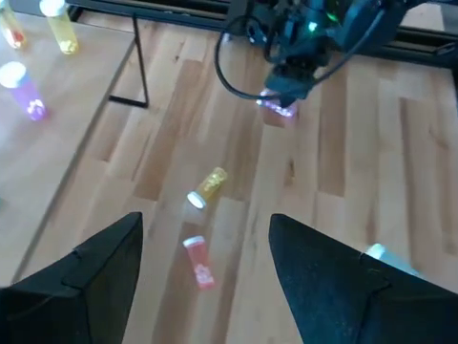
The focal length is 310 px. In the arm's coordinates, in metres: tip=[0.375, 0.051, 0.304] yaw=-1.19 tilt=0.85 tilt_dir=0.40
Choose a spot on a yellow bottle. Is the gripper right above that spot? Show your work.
Yellow bottle: at (55, 15)
Where the gripper would land: (199, 312)
Offset right in the picture ~ -0.157 m
Offset up in the picture ~ 0.281 m
Picture right, in the arm's axes = (cos(yaw), sin(yaw)) = (cos(-1.19), sin(-1.19)) = (0.372, -0.928)
Picture up, in the arm's axes = (-sin(yaw), cos(yaw)) = (0.928, 0.372)
Move = offset right * picture right + offset up * picture up = -0.157 * (0.372, -0.928) + 0.281 * (0.928, 0.372) = (0.202, 0.250) m
Target = tip + move = (0.375, 0.051) + (0.202, 0.250) = (0.577, 0.301) m
Distance to move = sqrt(0.202**2 + 0.250**2) = 0.321 m
Lined up (within 0.02 m)? 0.321 >= 0.02, so no
